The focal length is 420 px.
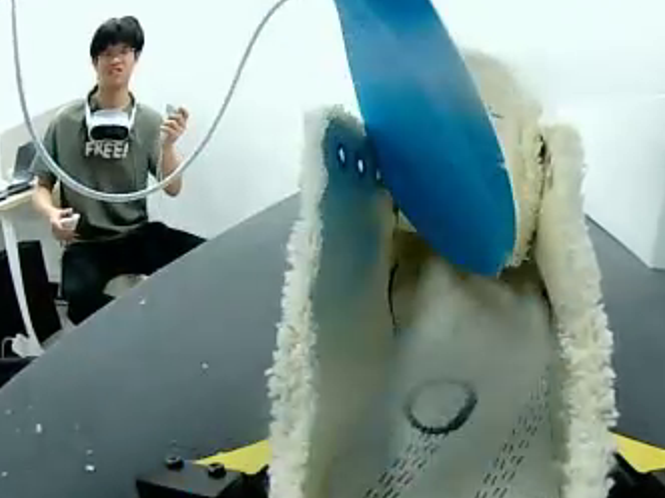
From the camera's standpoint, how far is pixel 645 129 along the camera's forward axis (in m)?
0.27

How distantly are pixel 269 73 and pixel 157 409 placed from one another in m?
1.60

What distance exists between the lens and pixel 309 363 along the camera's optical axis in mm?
88

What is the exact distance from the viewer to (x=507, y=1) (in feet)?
3.44

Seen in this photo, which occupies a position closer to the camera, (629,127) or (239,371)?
(239,371)

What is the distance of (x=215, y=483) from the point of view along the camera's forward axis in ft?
0.25

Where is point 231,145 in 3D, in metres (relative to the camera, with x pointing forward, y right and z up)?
(1.687, -0.434, 0.427)

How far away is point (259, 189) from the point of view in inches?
67.34

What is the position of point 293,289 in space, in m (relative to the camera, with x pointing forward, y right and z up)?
(0.096, -0.009, -0.009)

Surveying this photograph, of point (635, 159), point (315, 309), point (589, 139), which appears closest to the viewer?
point (315, 309)

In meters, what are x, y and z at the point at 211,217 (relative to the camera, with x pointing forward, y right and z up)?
(1.808, -0.539, 0.146)

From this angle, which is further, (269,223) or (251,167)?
(251,167)

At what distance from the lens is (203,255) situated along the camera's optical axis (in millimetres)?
350

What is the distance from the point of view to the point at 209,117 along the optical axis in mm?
1681

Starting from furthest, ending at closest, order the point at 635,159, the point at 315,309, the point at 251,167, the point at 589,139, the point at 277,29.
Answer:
the point at 251,167, the point at 277,29, the point at 589,139, the point at 635,159, the point at 315,309

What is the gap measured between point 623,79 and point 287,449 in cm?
128.1

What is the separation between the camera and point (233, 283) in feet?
0.93

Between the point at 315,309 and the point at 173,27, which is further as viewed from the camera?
the point at 173,27

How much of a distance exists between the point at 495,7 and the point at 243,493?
1.36 m

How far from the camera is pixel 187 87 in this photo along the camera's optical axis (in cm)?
167.3

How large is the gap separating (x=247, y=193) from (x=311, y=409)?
1.71 metres

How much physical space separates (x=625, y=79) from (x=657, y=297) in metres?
1.06

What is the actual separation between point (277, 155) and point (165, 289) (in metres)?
1.43
